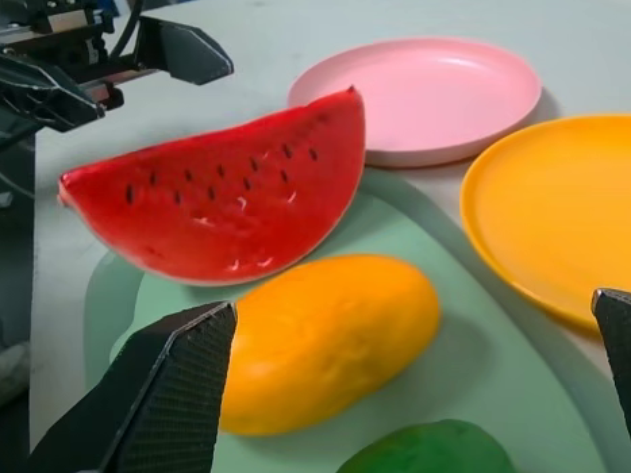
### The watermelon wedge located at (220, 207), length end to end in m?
The object referred to as the watermelon wedge located at (220, 207) is roughly 0.132 meters long.

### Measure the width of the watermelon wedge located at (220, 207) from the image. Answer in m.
Side to side, the width of the watermelon wedge located at (220, 207) is about 0.073 meters.

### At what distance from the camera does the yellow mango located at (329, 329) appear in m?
From the lens, the yellow mango located at (329, 329) is about 0.190 meters away.

